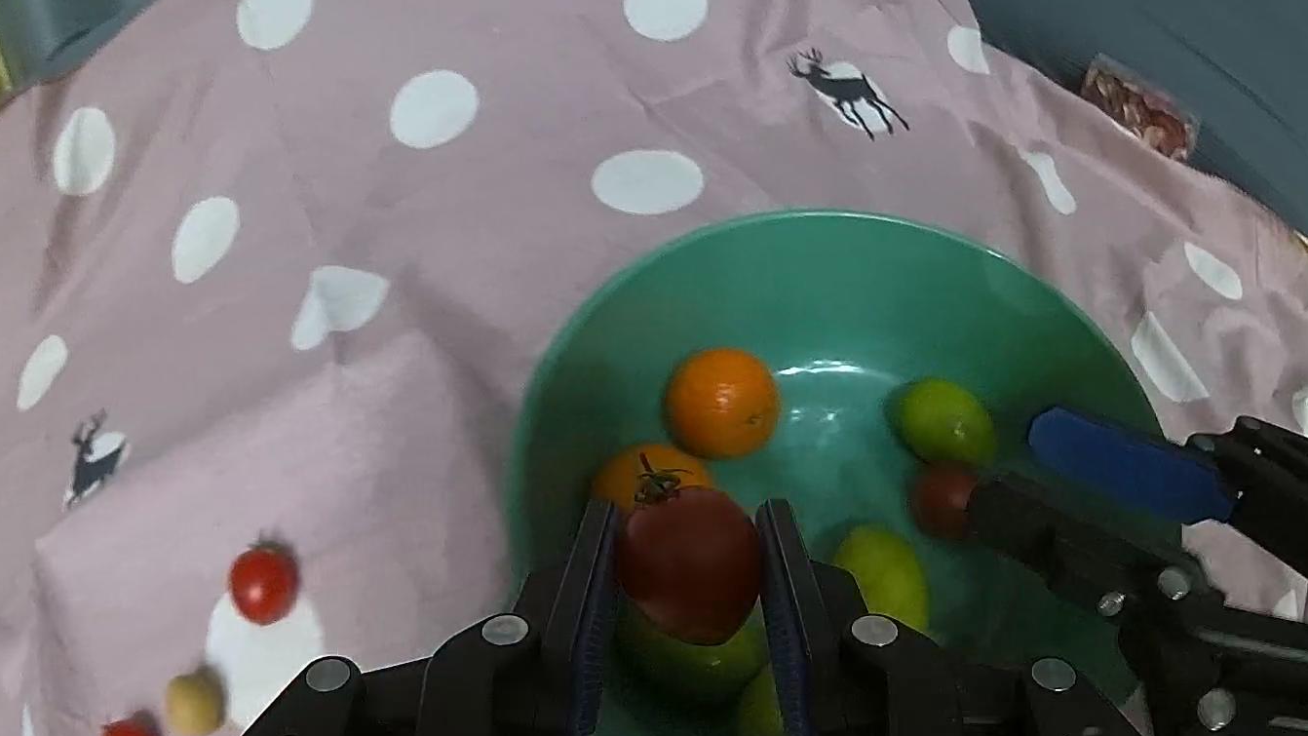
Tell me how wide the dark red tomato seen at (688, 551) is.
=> 29 mm
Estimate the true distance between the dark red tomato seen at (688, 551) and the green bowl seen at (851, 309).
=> 166 mm
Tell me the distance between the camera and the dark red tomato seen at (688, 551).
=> 103 mm
